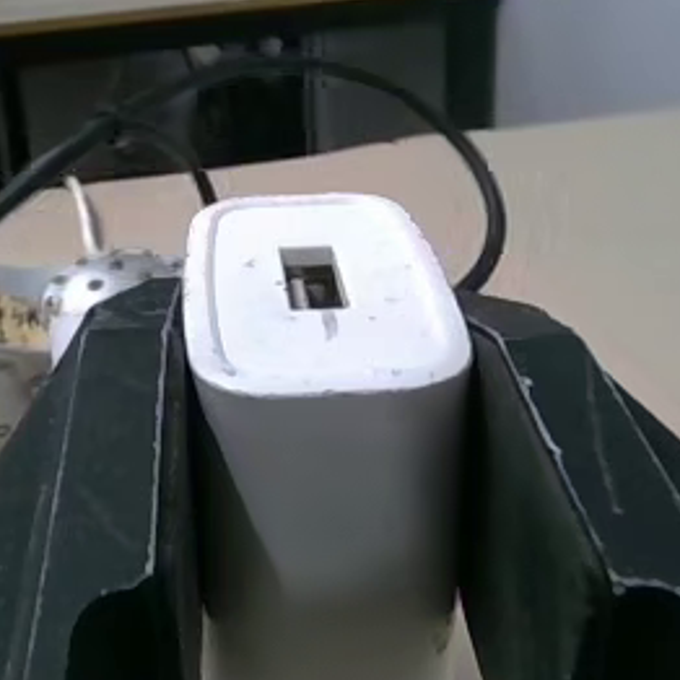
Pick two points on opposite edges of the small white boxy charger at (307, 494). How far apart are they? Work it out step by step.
Actual size: about 1.9 cm
Edge pixels: (211, 500), (455, 485)
Apparent size = sqrt((455 - 211)^2 + (500 - 485)^2) = 244 px
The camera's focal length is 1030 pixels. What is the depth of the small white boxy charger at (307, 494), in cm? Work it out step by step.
Distance = focal length * actual size / apparent size = 1030 * 1.9 / 244 = 8.0 cm
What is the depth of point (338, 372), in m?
0.07
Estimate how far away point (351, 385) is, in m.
0.07
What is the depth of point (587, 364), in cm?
7.6
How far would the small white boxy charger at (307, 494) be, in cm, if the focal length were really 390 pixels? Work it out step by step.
Distance = focal length * actual size / apparent size = 390 * 1.9 / 244 = 3.0 cm
